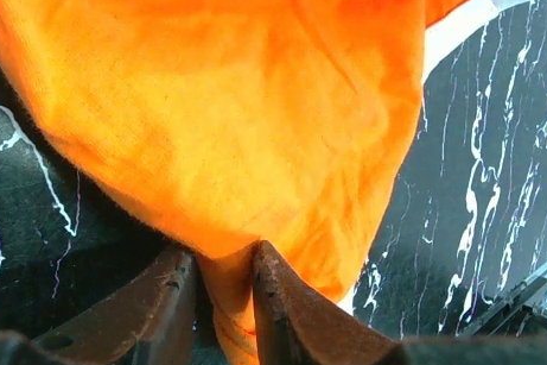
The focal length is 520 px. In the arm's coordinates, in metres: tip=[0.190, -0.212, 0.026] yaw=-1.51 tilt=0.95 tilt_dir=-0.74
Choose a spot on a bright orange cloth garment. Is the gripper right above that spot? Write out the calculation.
Bright orange cloth garment: at (209, 58)
Spot straight below the gripper: (222, 249)
Error right in the picture ≈ -0.001 m
Error up in the picture ≈ 0.053 m
Picture right, in the arm's axes = (cos(yaw), sin(yaw)) = (cos(-1.51), sin(-1.51)) = (0.061, -0.998)
Picture up, in the arm's axes = (-sin(yaw), cos(yaw)) = (0.998, 0.061)
Move = error right · picture right + error up · picture up = -0.001 · (0.061, -0.998) + 0.053 · (0.998, 0.061) = (0.053, 0.004) m
Goal = tip + move = (0.190, -0.212) + (0.053, 0.004) = (0.243, -0.208) m
Distance to move = √(0.053² + 0.004²) = 0.053 m
Lined up (within 0.02 m)? 0.053 ≥ 0.02, so no
